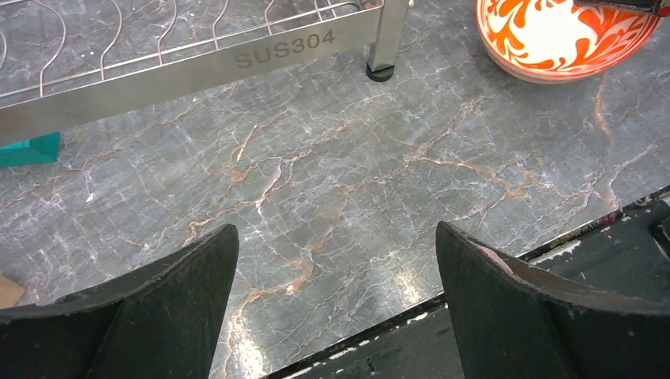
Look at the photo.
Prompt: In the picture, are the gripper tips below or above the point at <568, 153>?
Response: The gripper tips appear below the point at <568, 153> in the picture.

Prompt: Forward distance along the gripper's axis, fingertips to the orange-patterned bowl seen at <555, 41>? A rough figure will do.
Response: About 0.18 m along the axis.

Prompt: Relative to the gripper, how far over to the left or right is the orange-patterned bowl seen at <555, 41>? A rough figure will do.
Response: 0.17 m to the right to line up with the orange-patterned bowl seen at <555, 41>.

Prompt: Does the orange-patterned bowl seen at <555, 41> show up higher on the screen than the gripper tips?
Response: Yes.

